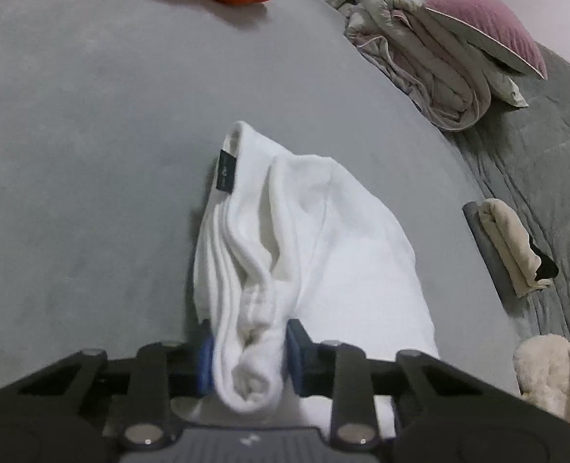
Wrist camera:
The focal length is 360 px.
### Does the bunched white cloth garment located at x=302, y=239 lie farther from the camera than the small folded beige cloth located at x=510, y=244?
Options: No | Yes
No

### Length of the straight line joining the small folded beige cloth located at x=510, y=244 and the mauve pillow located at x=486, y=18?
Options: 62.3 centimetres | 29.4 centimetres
62.3 centimetres

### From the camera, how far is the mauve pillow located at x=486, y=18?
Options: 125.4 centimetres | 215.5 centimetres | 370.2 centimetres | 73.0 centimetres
73.0 centimetres

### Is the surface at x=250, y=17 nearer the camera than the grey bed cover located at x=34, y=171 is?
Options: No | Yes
No

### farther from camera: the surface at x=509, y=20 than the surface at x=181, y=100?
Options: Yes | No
Yes

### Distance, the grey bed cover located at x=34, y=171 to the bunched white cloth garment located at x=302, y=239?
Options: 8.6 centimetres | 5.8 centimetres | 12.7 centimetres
12.7 centimetres

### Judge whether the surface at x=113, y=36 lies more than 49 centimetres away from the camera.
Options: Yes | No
No

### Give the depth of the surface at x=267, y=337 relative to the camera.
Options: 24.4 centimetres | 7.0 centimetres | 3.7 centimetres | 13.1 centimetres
13.1 centimetres

